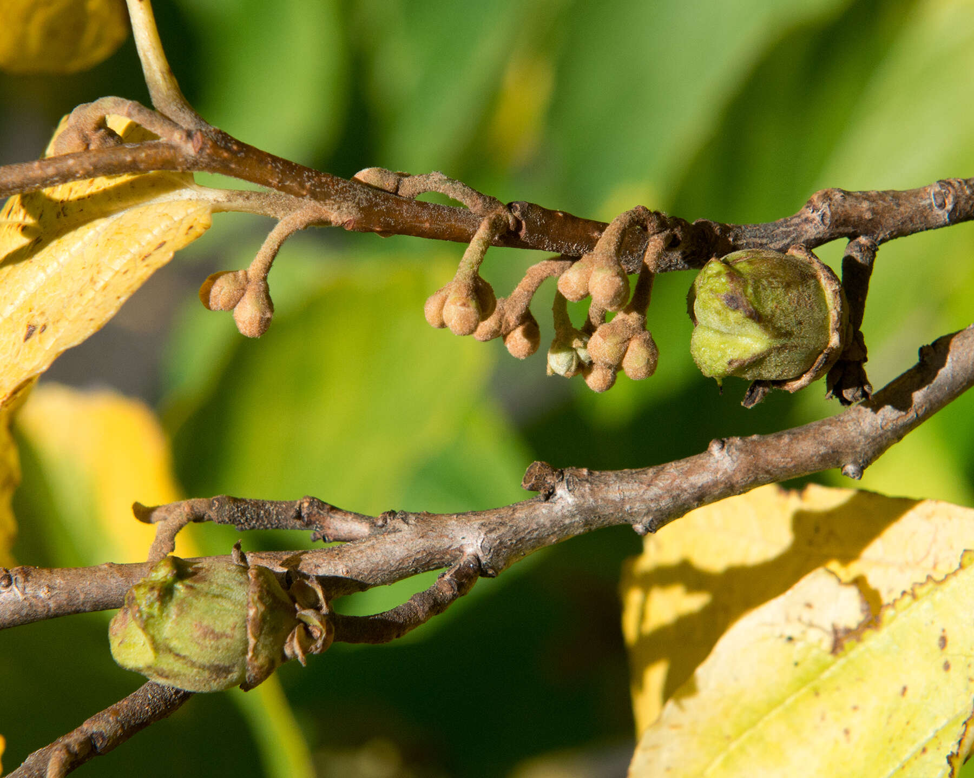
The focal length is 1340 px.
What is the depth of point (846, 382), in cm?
11.1
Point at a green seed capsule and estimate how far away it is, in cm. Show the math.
Position in the image: (204, 624)
Edge pixels: (108, 630), (297, 618)
Apparent span = √((297 − 108)² + (630 − 618)²) = 189 px
Actual span ≈ 1.4 cm
Distance = focal length × actual span ÷ apparent span = 1340 × 1.4 ÷ 189 = 9.9 cm
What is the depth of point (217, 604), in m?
0.096
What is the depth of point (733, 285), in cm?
9.9
